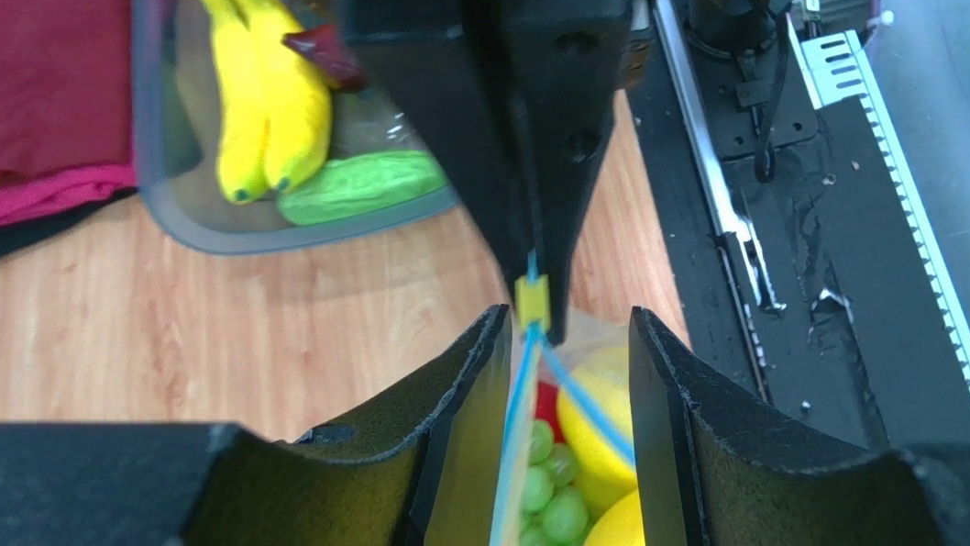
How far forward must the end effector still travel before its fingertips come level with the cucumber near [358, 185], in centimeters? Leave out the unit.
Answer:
19.9
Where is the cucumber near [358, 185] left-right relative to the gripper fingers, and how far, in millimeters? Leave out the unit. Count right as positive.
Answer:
-142
